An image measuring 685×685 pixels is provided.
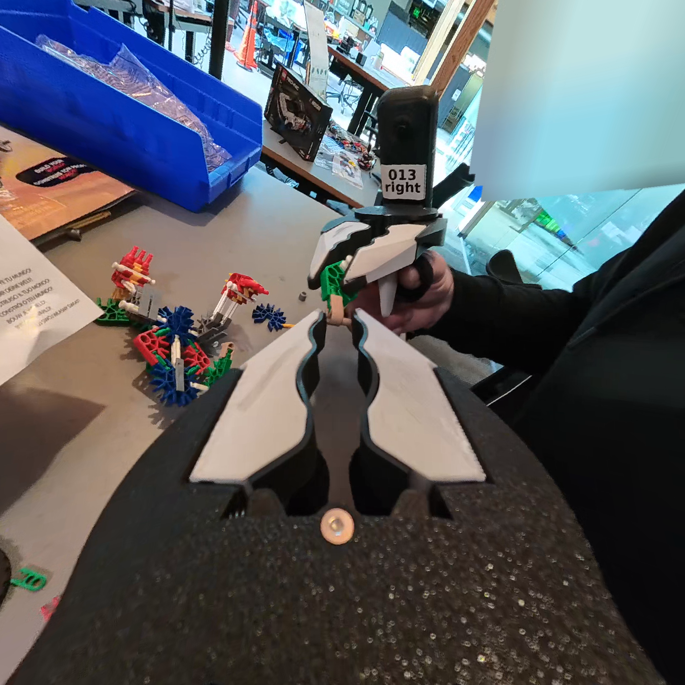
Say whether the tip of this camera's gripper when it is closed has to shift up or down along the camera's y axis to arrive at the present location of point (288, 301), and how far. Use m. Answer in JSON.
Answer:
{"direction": "up", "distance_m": 0.036}

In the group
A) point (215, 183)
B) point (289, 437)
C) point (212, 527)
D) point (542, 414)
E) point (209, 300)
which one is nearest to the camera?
point (212, 527)

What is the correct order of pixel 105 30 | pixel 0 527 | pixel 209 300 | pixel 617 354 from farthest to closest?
pixel 105 30 > pixel 209 300 > pixel 617 354 > pixel 0 527

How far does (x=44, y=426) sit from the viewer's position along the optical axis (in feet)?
0.62

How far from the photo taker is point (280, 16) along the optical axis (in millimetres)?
4204

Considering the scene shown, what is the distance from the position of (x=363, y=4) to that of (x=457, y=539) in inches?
259.62

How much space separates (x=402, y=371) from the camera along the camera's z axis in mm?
93

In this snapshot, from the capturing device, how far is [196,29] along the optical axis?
2464 mm

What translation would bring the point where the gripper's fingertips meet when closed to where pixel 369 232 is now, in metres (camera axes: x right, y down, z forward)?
(0.020, -0.067, 0.065)

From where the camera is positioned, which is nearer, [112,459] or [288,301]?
[112,459]

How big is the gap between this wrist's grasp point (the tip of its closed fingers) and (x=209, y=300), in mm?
218

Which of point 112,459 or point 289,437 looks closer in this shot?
point 289,437

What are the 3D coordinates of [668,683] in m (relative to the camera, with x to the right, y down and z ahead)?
(0.147, 0.154, 0.130)

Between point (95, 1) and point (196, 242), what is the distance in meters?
2.58

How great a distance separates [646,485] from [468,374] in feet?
7.00

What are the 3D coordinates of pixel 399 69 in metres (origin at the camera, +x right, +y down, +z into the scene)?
(0.835, -4.008, 4.218)

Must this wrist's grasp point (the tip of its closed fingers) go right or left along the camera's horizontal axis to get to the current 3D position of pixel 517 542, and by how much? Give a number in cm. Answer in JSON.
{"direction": "right", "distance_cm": 3.2}

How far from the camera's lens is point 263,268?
382mm

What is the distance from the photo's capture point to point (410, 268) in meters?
0.20

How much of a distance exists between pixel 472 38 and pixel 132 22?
294.6cm

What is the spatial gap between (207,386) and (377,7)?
21.190 ft

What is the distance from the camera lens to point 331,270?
16.1cm

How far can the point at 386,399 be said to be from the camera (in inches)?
3.26

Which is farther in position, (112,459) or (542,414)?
(542,414)

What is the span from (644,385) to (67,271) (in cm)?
45.6

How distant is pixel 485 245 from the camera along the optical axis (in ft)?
13.16

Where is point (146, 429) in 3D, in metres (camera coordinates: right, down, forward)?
(-0.147, 0.065, 0.215)
